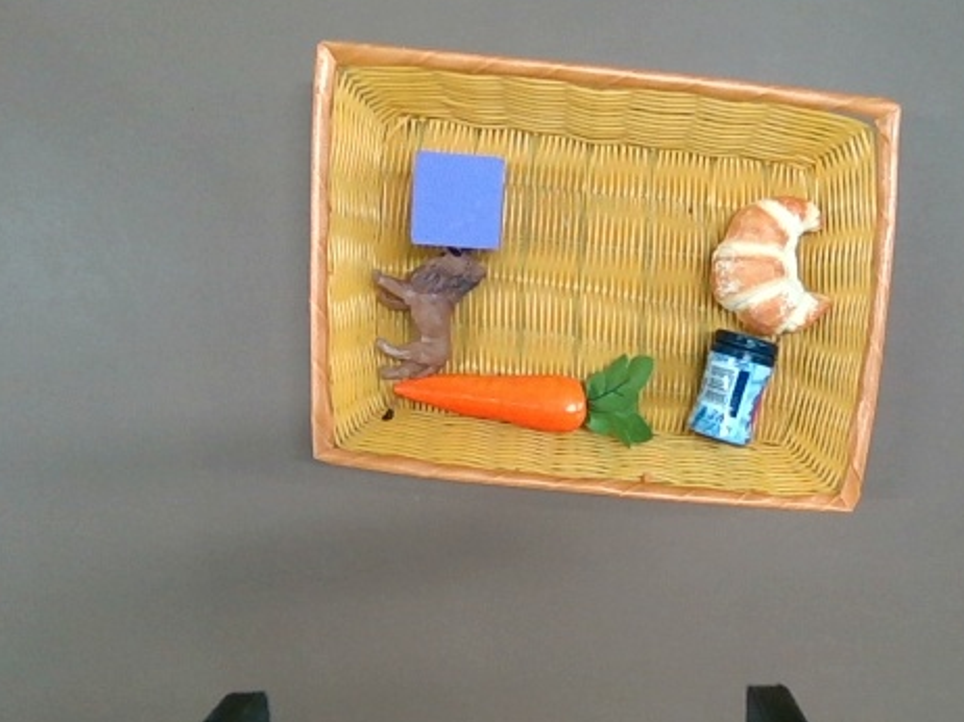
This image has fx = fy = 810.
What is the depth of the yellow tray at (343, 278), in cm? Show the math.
True span ≈ 39.1 cm
Opposite edges: (312, 253), (885, 307)
Span in the image = √((885 − 312)² + (307 − 253)²) = 576 px
Depth = focal length × true span ÷ span in the image = 810 × 39.1 ÷ 576 = 55.0 cm
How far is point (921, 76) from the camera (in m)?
0.591
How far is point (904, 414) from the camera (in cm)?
62.5
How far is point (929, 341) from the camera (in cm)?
61.8
